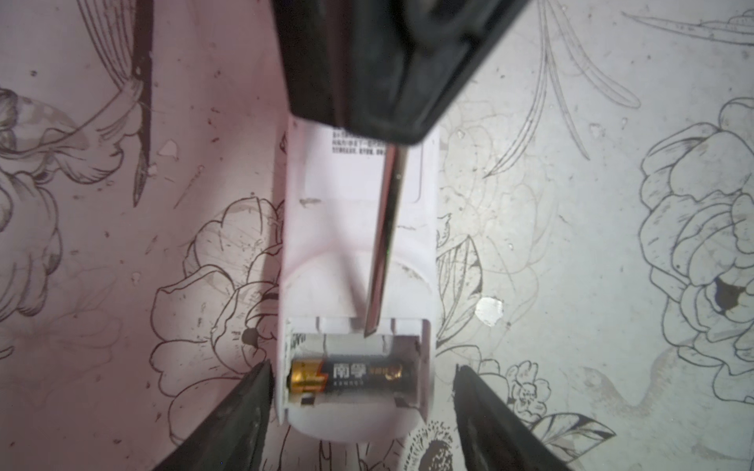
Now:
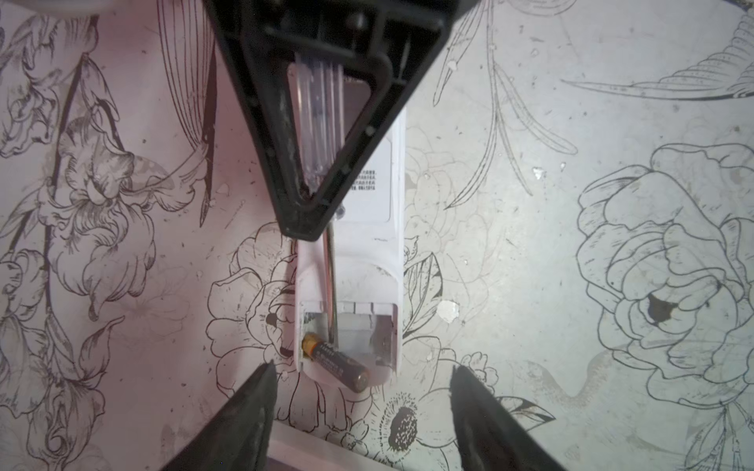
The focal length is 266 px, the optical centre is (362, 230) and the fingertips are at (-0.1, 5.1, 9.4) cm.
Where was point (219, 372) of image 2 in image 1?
[173, 418]
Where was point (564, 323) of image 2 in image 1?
[626, 318]
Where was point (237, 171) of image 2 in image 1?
[191, 123]
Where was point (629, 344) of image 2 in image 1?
[695, 338]
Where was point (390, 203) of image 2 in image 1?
[421, 177]
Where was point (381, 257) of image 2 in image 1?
[409, 252]
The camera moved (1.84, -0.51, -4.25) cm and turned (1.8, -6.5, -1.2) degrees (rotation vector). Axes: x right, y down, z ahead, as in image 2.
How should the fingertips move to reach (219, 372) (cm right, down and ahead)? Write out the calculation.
Same point in image 1: (173, 418)
Lens distortion: small
With the camera's turn undone = (173, 418) rotated by (-1.8, 6.5, 1.2) degrees = (208, 413)
Disparity in y = 413 - 372 = 41 px
Pixels from centre = 413 - 230 = 183 px
Depth = (focal length × move down - pixels from centre × move ahead) / disparity = (266 × (-0.51) - 183 × (-4.25)) / 41 = (-135.66 - (-777.75)) / 41 = 642.09 / 41 = 15.7 cm
Right of the camera ≈ -8.4 cm
Down from the camera ≈ 7.9 cm
Offset = (right, down, depth) - fingertips = (-8.4, 7.9, 15.7) - (-0.1, 5.1, 9.4) = (-8.3, 2.8, 6.3) cm
If I closed now, would that point be between the fingertips? no
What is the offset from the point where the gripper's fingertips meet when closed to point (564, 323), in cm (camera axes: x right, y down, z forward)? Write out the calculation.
Same point in image 1: (626, 318)
Lens distortion: small
With the camera's turn undone = (626, 318) rotated by (-1.8, 6.5, 1.2) degrees = (695, 347)
Disparity in x = 695 - 564 = 131 px
Pixels from centre = 695 - 362 = 333 px
Depth = (focal length × move right - pixels from centre × move ahead) / disparity = (266 × 1.84 - 333 × (-4.25)) / 131 = (489.44 - (-1415.25)) / 131 = 1904.69 / 131 = 14.5 cm
Right of the camera ≈ 11.1 cm
Down from the camera ≈ 4.8 cm
Offset = (right, down, depth) - fingertips = (11.1, 4.8, 14.5) - (-0.1, 5.1, 9.4) = (11.2, -0.3, 5.1) cm
If I closed now, would that point be between the fingertips? no
